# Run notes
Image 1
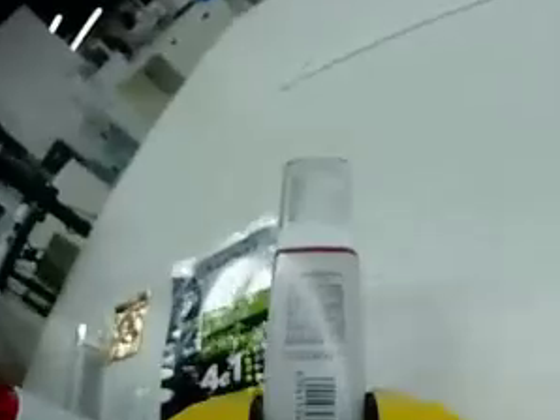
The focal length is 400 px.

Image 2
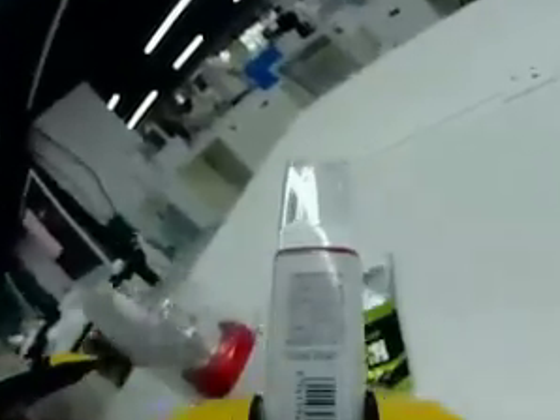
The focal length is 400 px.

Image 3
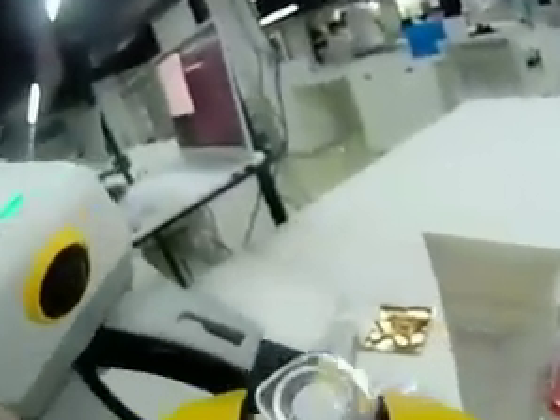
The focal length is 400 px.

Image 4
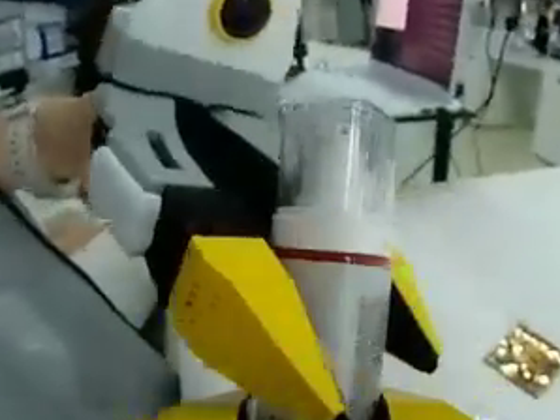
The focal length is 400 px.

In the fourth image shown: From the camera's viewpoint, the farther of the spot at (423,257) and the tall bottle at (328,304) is the spot at (423,257).
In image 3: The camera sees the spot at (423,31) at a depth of 248.9 centimeters.
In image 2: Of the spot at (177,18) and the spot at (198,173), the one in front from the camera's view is the spot at (198,173).
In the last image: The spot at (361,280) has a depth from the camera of 8.9 centimeters.
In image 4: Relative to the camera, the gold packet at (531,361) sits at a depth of 27.2 centimeters.
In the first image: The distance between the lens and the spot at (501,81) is 21.0 centimeters.
